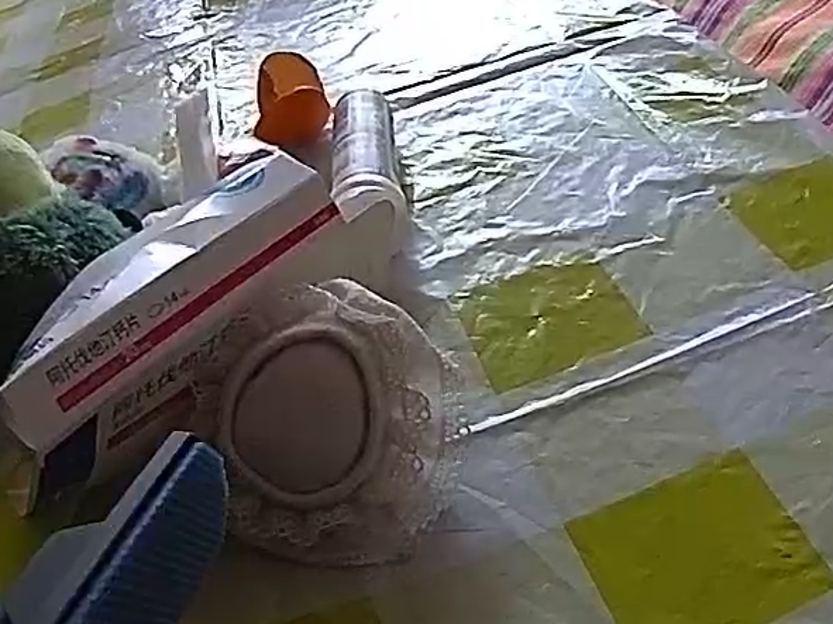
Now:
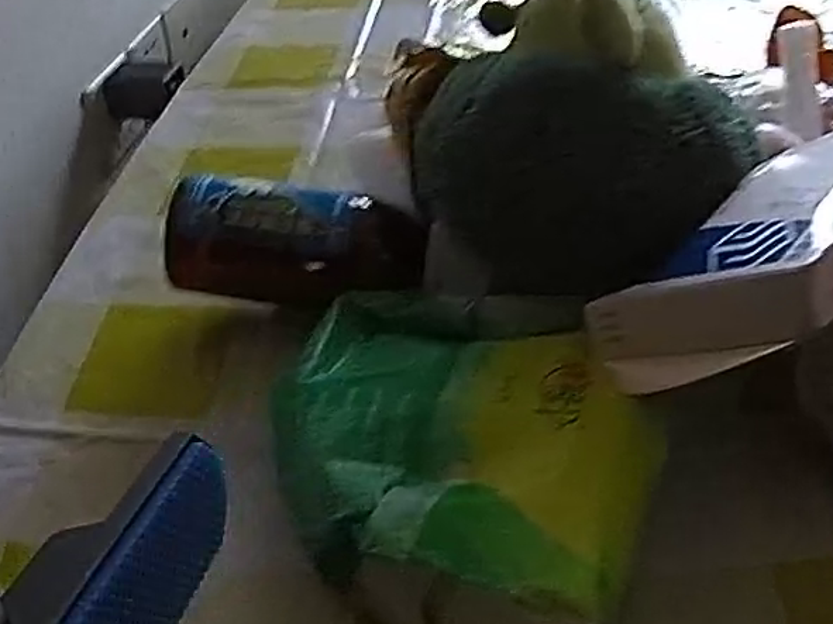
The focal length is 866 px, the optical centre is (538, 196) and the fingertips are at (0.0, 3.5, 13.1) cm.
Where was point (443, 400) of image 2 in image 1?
out of view
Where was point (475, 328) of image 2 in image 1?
out of view
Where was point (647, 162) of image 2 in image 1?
out of view
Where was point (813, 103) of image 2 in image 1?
[211, 170]
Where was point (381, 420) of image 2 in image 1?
out of view
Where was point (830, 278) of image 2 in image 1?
[44, 393]
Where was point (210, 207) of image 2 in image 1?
out of view
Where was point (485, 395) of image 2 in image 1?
out of view
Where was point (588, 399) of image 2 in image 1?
out of view
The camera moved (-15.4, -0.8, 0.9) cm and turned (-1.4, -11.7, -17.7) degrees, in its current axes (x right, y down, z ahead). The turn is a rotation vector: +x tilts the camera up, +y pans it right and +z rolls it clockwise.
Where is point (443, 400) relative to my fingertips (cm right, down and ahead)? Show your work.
Match in image 1: out of view, so can't triangulate
Depth ~ 22.2 cm
Right of the camera ~ -2.5 cm
Down from the camera ~ 5.4 cm
From the fingertips = (right, down, depth) - fingertips = (-2.5, 5.4, 22.2) - (0.0, 3.5, 13.1) = (-2.5, 1.9, 9.1) cm
Between the fingers? no
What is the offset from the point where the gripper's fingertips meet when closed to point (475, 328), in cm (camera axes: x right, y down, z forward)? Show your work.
Match in image 1: out of view, so can't triangulate
Depth ~ 25.9 cm
Right of the camera = (x - centre x) * depth / focal length = (475 - 538) * 25.9 / 866 = -1.9 cm
Down from the camera = (y - centre y) * depth / focal length = (328 - 196) * 25.9 / 866 = 3.9 cm
From the fingertips = (right, down, depth) - fingertips = (-1.9, 3.9, 25.9) - (0.0, 3.5, 13.1) = (-1.9, 0.4, 12.8) cm
Between the fingers? no
